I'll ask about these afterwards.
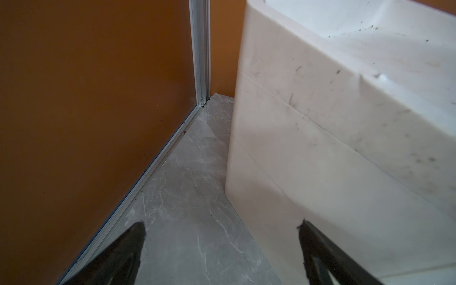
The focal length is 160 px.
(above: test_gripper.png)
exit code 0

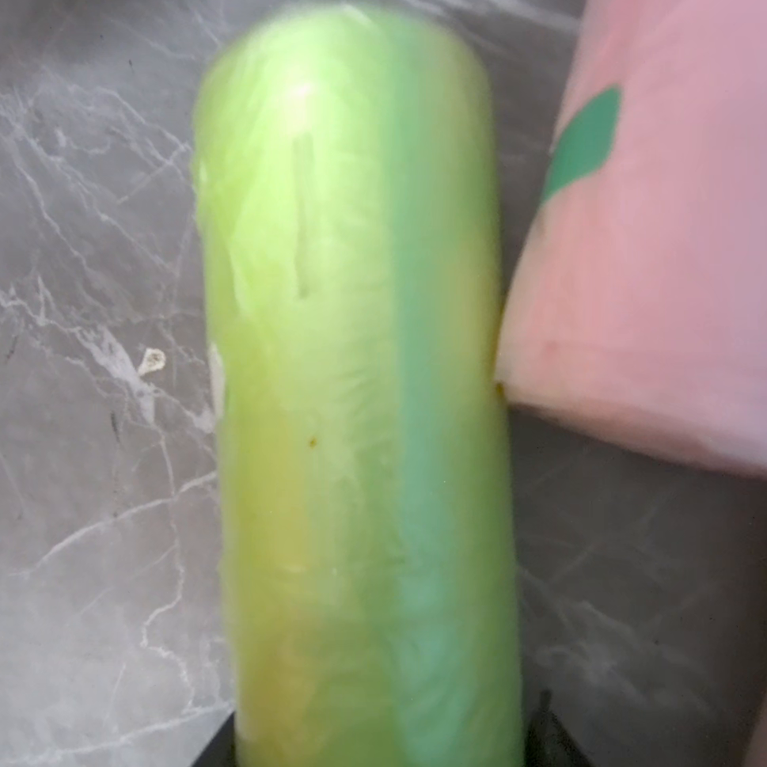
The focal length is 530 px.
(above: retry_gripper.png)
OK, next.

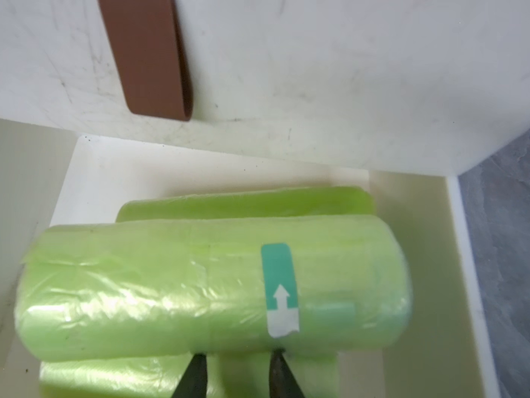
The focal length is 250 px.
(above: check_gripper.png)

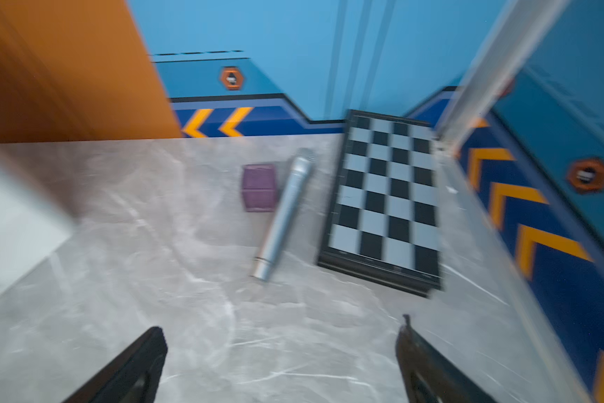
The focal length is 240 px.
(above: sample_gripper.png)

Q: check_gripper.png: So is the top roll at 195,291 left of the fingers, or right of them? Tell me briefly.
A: Easy: left.
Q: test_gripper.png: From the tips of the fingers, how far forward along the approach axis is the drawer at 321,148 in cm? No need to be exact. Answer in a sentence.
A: I'd say 3 centimetres.
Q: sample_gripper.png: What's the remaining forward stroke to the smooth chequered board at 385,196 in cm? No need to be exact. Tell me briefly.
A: 28 centimetres in the pointing direction.
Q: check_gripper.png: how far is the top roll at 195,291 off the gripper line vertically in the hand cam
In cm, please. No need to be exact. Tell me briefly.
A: Looks like 3 centimetres up.
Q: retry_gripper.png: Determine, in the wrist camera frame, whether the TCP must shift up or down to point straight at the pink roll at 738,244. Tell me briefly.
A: Up, in the camera frame.
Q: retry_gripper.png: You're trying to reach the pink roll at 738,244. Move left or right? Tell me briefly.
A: Easy: right.
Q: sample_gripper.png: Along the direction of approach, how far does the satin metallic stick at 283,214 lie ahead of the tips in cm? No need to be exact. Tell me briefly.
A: Something like 26 centimetres.
